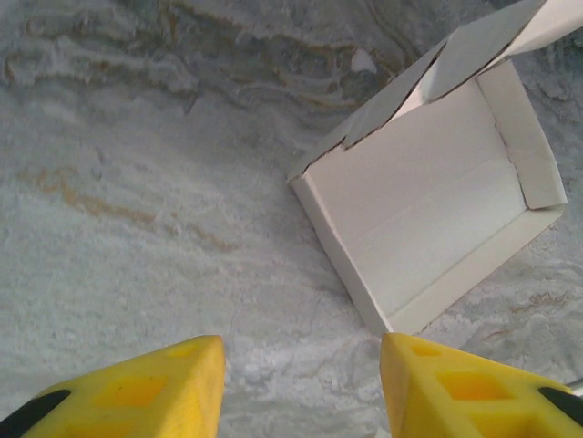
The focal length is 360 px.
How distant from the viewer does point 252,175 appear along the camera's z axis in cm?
23.3

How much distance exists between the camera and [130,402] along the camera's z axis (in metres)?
0.070

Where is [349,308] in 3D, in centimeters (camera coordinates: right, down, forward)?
(3.8, 6.4, 25.6)

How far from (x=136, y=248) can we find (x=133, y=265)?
0.40 inches

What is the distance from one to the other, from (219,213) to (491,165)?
23.6cm

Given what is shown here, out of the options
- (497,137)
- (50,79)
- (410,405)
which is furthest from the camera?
(497,137)

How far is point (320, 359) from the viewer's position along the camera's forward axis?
0.810 ft

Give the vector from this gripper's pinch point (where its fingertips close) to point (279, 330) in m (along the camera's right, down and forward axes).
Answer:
(-0.012, 0.039, 0.144)

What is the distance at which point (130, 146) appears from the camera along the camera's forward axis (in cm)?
20.7

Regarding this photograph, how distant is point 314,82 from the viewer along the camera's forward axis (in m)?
0.249

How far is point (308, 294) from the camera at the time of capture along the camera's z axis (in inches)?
9.64

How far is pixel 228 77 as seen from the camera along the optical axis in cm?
22.8

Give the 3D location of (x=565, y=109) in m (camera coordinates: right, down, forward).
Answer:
(0.261, -0.107, 0.342)

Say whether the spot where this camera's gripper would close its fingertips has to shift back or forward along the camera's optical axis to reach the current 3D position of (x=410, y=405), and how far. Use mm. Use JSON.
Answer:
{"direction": "back", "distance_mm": 23}

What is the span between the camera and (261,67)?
236 millimetres

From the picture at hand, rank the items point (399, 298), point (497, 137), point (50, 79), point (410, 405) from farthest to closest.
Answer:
point (497, 137) > point (399, 298) > point (50, 79) > point (410, 405)

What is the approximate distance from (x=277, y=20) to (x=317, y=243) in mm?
154

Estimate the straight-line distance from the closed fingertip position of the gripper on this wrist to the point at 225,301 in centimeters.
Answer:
14.1

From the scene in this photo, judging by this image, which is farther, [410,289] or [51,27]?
[410,289]

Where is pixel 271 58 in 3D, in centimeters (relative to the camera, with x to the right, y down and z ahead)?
(-1.6, -10.8, 23.9)

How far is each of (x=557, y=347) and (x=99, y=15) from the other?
1.470 ft

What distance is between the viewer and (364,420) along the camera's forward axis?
258 mm

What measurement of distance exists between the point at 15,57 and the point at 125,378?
203 millimetres

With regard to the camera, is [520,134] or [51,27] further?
[520,134]

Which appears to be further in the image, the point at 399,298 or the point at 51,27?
the point at 399,298

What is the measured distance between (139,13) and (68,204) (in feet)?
0.393

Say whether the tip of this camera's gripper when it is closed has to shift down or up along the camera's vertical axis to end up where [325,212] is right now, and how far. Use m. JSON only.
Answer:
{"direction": "up", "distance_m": 0.040}
